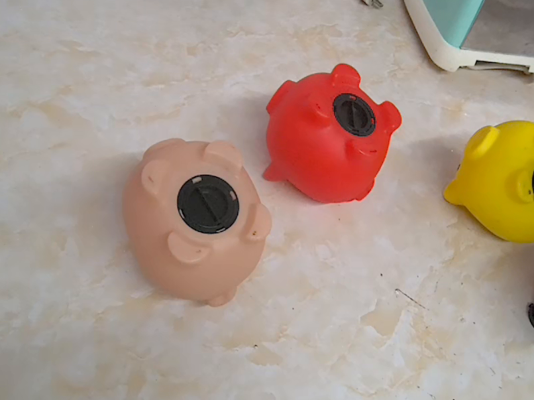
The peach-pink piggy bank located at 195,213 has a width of 0.096m.
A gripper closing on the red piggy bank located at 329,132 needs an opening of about 0.116m.
